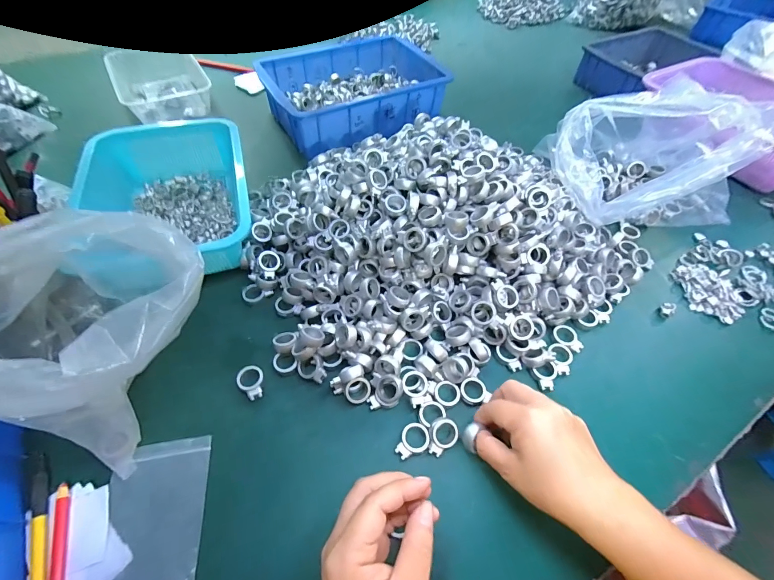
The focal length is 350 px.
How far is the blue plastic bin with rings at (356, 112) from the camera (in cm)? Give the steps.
Endpoints: (276, 121), (448, 72)
Actual span ≈ 32.4 cm
Apparent span = sqrt((448 - 276)^2 + (121 - 72)^2) = 179 px
Distance = focal length * actual span / apparent span = 350 * 32.4 / 179 = 63.4 cm
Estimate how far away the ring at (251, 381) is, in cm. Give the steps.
Endpoints: (251, 365), (251, 401)
Actual span ≈ 3.7 cm
Apparent span = 401 - 365 = 36 px
Distance = focal length * actual span / apparent span = 350 * 3.7 / 36 = 36.0 cm
